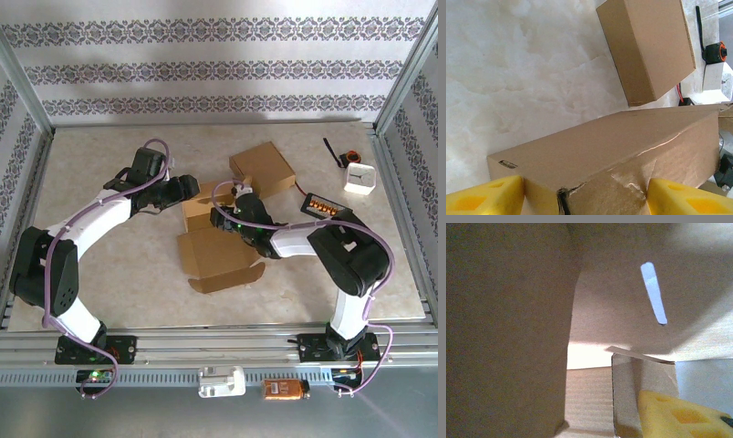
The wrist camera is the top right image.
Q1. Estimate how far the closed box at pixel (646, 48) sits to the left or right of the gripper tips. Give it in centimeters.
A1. right: 8.2 cm

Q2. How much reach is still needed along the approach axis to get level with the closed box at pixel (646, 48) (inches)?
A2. approximately 8.1 in

